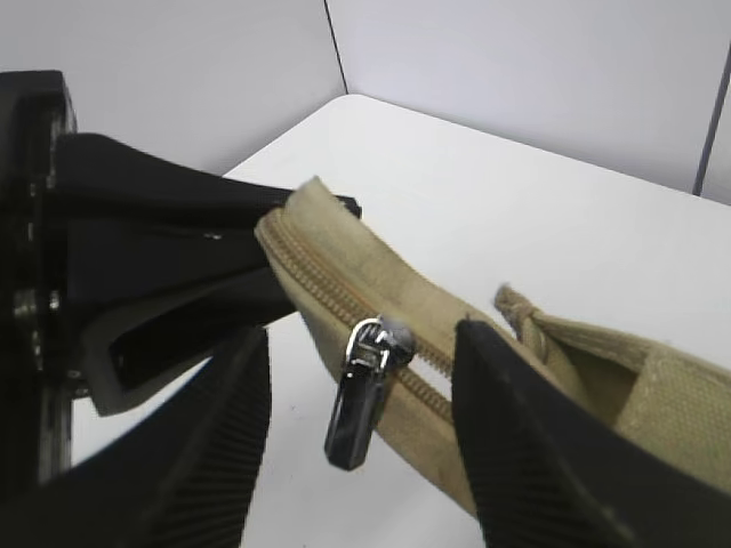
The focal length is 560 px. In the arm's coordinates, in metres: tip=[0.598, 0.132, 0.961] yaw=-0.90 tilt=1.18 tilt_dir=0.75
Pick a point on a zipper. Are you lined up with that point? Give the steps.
Zipper: pixel (331, 291)
Spot straight below the gripper: (364, 375)
Error right in the image ≈ -0.006 m
Error up in the image ≈ 0.017 m
Image right, in the arm's axes = (cos(yaw), sin(yaw)) = (cos(-0.90), sin(-0.90)) = (0.622, -0.783)
Image up, in the arm's axes = (-sin(yaw), cos(yaw)) = (0.783, 0.622)
Move = error right · image right + error up · image up = -0.006 · (0.622, -0.783) + 0.017 · (0.783, 0.622) = (0.010, 0.015) m
New position = tip + move = (0.598, 0.132) + (0.010, 0.015) = (0.608, 0.147) m
Length of the move = √(0.010² + 0.015²) = 0.018 m
Lined up (within 0.02 m)? 0.018 < 0.02, so yes
